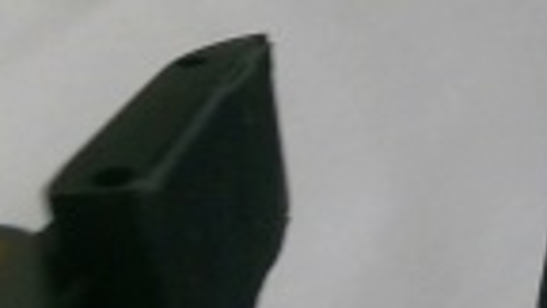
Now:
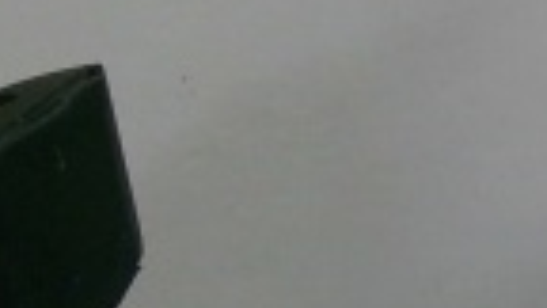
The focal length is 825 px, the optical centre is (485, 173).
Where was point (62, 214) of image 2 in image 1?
on the gripper
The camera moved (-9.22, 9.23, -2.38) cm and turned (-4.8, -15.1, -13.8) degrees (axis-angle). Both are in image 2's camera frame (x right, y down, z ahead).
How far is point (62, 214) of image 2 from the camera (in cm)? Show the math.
Match in image 1: it moves with the camera, so can't triangulate
Depth by eye ≈ 8.0 cm
